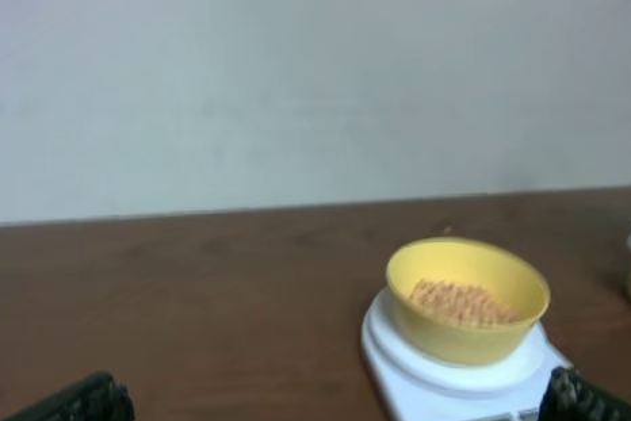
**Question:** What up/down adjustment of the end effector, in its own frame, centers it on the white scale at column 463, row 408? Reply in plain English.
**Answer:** In the gripper's frame, the white scale sits relative to its pointing line, up or down, at 15.8 cm down.

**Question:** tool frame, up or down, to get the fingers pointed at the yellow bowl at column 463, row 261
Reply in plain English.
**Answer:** For pointing at the yellow bowl at column 463, row 261, the required vertical shift in the end effector's frame is down.

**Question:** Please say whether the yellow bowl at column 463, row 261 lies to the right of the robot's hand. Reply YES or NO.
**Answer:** YES

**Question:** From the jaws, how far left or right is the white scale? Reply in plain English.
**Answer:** The sideways correction needed to align the end effector with the white scale is 8.5 cm right.

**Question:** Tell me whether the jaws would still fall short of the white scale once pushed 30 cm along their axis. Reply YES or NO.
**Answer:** NO

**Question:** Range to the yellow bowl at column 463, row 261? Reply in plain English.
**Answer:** From the lens, the yellow bowl at column 463, row 261 is about 38.4 cm away.

